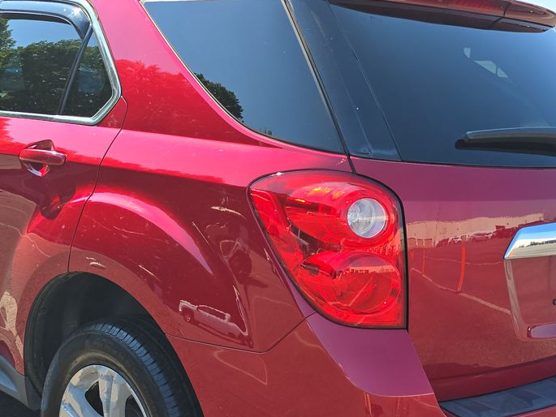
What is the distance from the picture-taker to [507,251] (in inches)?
86.8

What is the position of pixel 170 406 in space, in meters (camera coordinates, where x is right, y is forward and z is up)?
(-0.30, 2.27, -0.55)

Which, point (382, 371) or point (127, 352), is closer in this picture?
point (382, 371)

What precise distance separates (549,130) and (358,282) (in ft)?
2.79

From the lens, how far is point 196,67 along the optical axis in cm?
245

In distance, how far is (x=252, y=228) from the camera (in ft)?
6.87

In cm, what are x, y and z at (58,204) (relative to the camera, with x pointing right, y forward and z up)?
(-70, 265, 1)

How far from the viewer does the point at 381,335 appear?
202 centimetres

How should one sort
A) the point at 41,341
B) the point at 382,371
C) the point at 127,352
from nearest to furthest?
the point at 382,371 → the point at 127,352 → the point at 41,341

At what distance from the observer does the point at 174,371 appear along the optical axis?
230 cm

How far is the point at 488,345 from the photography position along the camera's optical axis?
2207 mm

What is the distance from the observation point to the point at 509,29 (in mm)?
2807

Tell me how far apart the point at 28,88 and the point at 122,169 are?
0.79 meters

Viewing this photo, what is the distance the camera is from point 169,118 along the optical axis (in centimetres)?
243

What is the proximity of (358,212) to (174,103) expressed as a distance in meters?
0.72

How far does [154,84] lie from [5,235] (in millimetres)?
828

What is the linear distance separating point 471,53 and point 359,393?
1146mm

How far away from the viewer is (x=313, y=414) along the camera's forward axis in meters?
2.02

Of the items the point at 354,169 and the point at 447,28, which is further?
the point at 447,28

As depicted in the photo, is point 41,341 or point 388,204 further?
point 41,341

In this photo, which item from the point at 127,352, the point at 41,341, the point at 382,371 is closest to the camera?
the point at 382,371

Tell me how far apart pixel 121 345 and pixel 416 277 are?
2.91ft

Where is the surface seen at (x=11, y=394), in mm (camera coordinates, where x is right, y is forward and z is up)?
(-964, 2968, -674)
